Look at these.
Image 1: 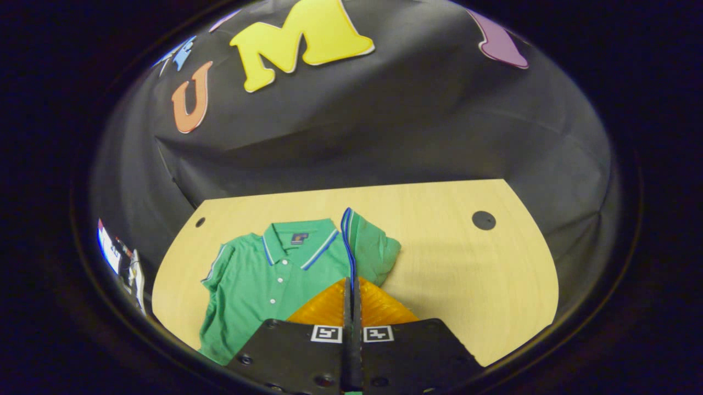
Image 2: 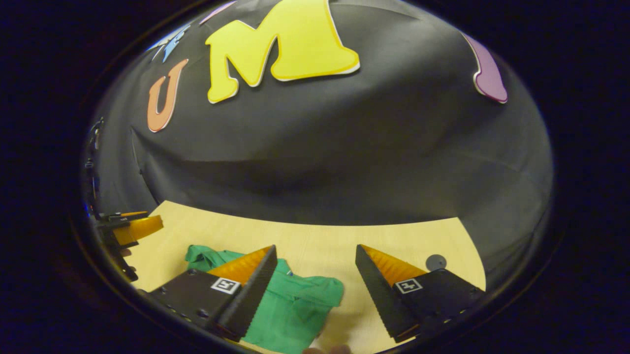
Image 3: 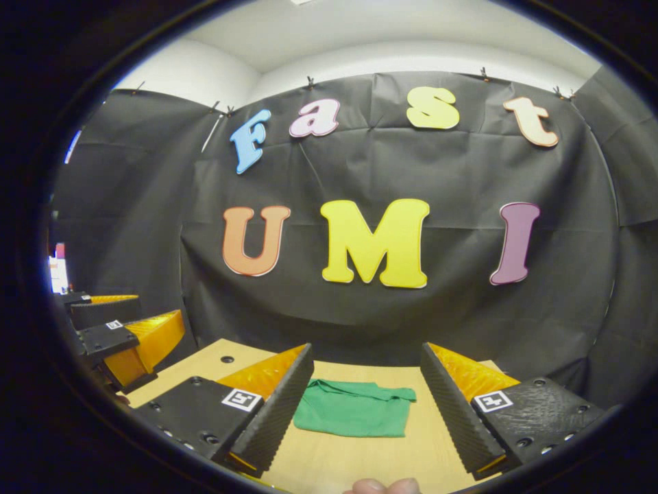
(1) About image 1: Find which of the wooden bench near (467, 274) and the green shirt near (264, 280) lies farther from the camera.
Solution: The green shirt.
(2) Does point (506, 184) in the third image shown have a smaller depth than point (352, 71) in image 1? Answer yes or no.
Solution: No.
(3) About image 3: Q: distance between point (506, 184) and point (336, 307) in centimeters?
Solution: 76.4 cm.
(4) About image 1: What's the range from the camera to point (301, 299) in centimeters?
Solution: 22.6 cm.
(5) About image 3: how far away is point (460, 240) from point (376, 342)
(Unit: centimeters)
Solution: 48.9 cm.
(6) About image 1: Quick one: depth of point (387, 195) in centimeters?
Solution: 40.0 cm.
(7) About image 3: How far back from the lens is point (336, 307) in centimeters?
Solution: 73.5 cm.
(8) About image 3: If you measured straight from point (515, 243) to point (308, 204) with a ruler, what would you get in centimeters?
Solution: 72.8 cm.
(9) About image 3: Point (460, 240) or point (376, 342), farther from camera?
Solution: Point (376, 342).
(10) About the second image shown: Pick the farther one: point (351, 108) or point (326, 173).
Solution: Point (326, 173).
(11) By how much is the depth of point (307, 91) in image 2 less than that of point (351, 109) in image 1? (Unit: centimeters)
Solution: 10.4 cm.
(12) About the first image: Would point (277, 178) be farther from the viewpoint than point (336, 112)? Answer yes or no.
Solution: Yes.
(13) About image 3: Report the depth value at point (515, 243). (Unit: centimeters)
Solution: 50.8 cm.
